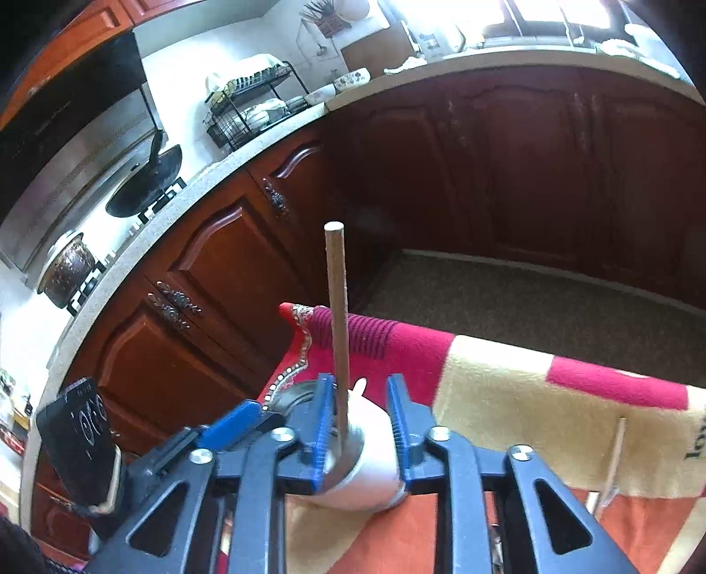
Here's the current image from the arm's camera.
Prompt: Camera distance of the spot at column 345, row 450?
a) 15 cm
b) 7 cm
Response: a

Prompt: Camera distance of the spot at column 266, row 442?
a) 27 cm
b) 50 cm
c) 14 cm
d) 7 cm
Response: d

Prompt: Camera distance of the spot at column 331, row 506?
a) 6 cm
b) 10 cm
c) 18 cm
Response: c

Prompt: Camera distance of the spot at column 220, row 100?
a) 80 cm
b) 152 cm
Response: a

